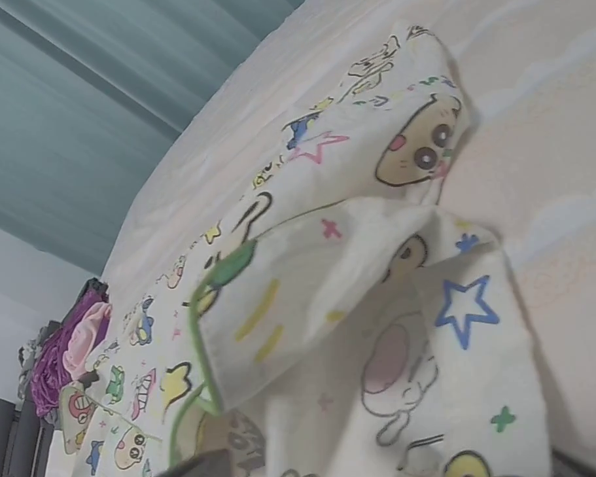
Checking: how far is the point at (x=157, y=12) from my camera right now in cm? A rough figure will do. Format: JSON

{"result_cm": 129}

Checking: how far is the point at (x=504, y=226) from my camera right now in cm? A rough figure will do. Format: JSON

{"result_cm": 10}

Checking: how far is the point at (x=531, y=358) from my camera right now in cm? A rough figure will do. Format: JSON

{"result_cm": 7}

Checking: how far is the point at (x=418, y=24) from my camera right now in cm? A rough figure will do. Format: JSON

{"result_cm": 25}

Checking: how far is the point at (x=422, y=354) from my camera right now in cm? A rough figure will do. Format: JSON

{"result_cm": 10}

